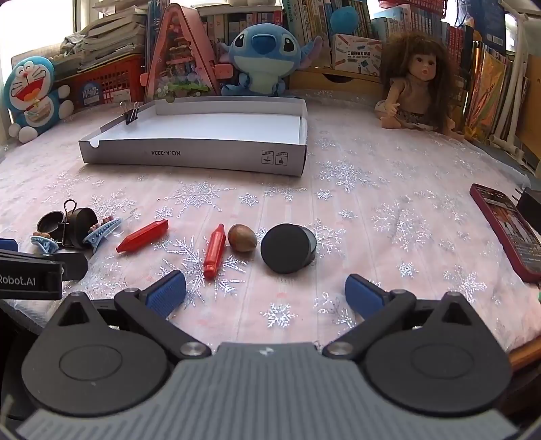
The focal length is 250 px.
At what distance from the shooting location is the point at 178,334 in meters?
0.06

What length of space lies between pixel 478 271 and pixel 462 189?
0.16m

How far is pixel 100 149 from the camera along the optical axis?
262 millimetres

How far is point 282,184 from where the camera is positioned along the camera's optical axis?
247 millimetres

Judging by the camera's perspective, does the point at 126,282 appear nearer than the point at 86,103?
Yes

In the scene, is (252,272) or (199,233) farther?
(199,233)

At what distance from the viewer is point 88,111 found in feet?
1.72

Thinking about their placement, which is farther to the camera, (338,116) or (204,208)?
(338,116)

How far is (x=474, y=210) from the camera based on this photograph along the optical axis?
22.6 centimetres

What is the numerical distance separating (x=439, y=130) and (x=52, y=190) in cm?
70.9

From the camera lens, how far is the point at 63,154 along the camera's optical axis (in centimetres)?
31.8

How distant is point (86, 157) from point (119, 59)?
0.40 m

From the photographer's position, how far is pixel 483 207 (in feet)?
0.74

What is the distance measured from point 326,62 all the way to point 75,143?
0.57m

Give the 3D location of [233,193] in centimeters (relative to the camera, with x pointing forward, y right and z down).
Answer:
(23.2, -3.2, -2.1)

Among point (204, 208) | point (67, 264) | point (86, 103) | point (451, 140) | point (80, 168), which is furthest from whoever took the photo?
point (86, 103)

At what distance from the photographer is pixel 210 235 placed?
0.19m

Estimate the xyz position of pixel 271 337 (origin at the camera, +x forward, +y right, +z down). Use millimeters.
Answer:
(126, 2, 66)

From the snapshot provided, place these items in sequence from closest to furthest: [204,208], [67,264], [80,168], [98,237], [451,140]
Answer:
[67,264] → [98,237] → [204,208] → [80,168] → [451,140]

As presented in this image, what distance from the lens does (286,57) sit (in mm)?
427

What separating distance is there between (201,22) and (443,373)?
662 mm

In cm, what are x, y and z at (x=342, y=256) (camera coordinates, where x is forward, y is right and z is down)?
(17.5, 5.3, 2.9)

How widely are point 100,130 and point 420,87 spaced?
2.001 feet
